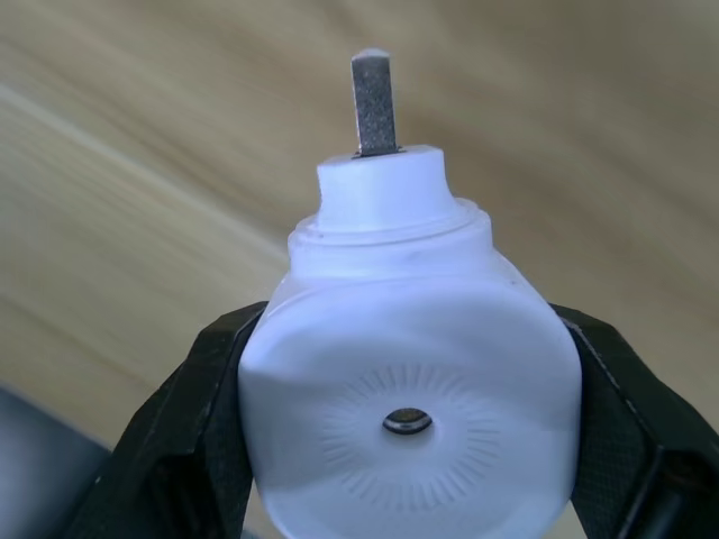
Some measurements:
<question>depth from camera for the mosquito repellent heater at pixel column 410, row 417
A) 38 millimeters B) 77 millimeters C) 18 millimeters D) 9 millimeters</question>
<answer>B</answer>
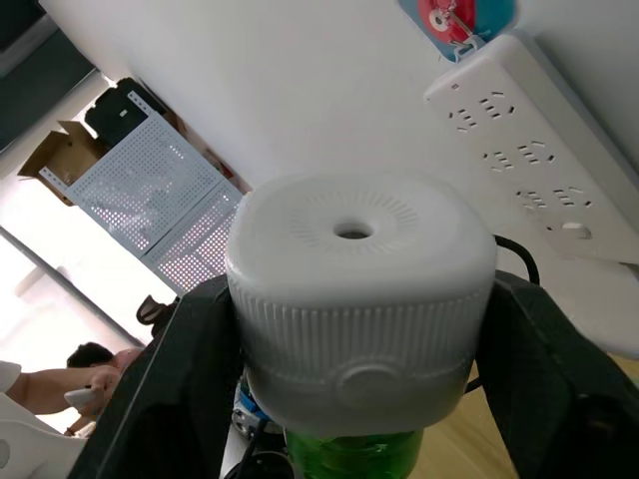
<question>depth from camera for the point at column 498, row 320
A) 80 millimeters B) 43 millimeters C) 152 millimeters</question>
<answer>A</answer>
